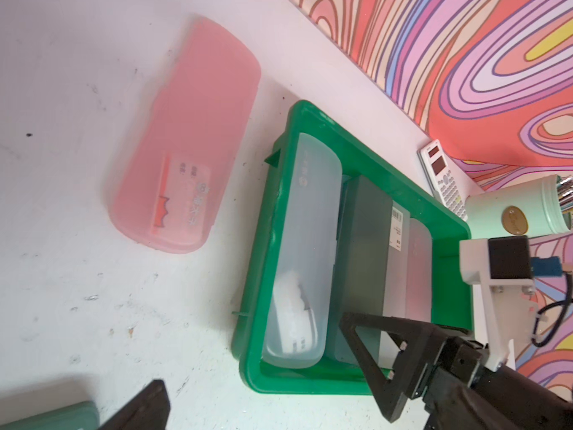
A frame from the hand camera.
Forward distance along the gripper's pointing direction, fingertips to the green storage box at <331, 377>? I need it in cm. 10.9cm
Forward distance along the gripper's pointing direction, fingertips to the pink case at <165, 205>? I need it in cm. 14.9cm
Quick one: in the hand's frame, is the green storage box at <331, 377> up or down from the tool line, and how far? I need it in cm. down 12.9cm
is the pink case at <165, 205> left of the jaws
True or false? true
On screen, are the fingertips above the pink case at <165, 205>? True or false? false
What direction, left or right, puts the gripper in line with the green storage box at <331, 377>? right
